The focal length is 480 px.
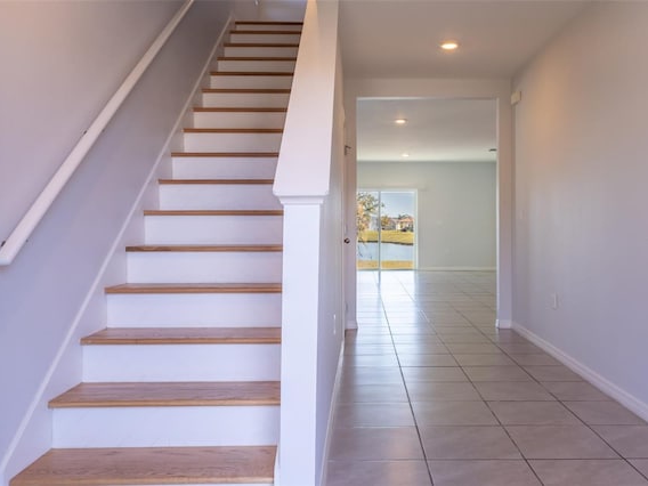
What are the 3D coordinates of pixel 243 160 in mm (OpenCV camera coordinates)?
(-475, -489, 2836)

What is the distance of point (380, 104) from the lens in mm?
5829

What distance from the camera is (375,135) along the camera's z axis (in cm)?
781

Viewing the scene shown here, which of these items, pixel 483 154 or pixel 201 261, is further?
pixel 483 154

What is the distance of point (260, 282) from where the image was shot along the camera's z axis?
7.44 ft

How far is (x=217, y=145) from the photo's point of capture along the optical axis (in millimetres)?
3048

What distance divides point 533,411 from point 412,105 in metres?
4.12

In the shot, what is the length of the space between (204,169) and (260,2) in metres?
3.65

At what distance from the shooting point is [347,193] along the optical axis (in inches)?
184

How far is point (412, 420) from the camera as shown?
2.50 metres

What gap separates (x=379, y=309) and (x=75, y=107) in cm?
457

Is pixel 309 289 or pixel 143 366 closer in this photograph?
pixel 309 289

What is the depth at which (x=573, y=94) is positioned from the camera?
3253mm

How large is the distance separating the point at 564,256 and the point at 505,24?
66.4 inches

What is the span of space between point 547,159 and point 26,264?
3.55 metres

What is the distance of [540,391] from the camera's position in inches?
114

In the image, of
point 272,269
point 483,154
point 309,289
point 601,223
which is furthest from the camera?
point 483,154

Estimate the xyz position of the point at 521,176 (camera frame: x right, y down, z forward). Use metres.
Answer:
(1.79, -0.60, 4.33)

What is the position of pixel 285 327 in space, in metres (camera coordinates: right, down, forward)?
(-0.11, 0.25, 1.44)

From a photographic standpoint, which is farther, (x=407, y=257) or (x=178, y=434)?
(x=407, y=257)

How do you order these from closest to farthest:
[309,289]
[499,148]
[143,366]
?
[309,289] < [143,366] < [499,148]

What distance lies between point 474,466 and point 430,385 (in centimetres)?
103

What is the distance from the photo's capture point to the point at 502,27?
11.1ft
